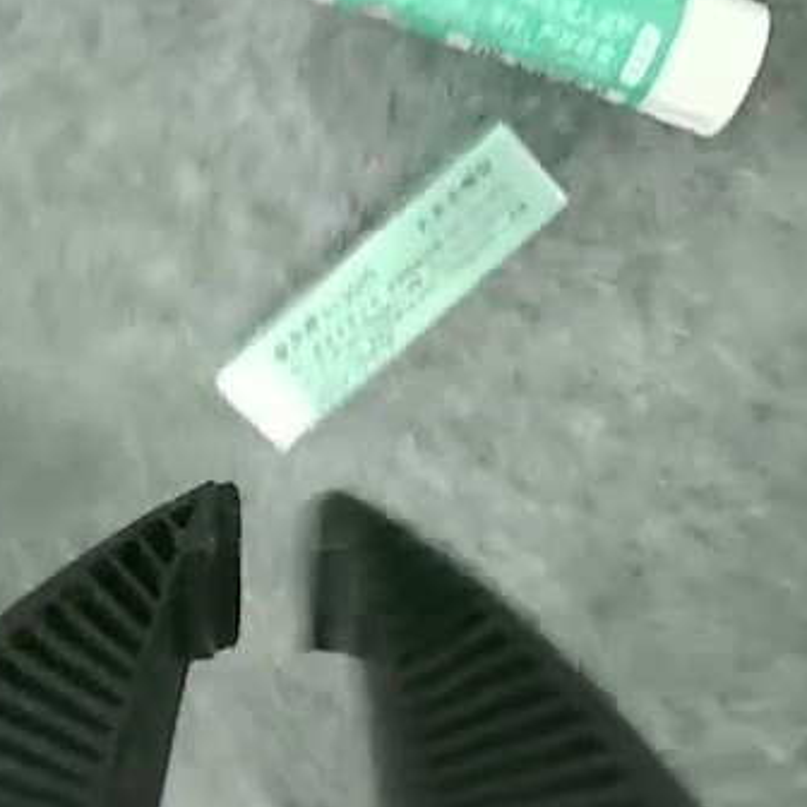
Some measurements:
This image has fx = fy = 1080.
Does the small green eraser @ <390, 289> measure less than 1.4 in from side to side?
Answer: Yes
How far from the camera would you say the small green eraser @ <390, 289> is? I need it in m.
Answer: 0.166 m
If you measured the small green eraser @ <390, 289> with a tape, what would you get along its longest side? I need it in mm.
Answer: 61 mm
